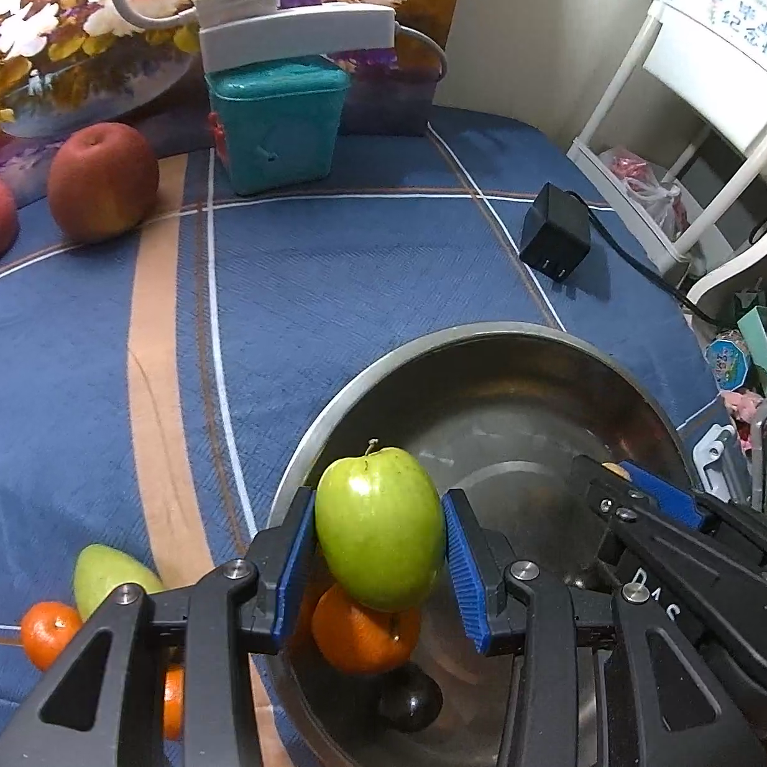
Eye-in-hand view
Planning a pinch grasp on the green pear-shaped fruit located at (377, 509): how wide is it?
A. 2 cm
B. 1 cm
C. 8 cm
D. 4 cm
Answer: D.
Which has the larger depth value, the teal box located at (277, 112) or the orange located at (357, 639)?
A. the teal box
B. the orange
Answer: A.
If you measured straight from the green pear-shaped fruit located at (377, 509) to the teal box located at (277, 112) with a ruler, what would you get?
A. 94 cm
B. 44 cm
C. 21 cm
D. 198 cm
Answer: C.
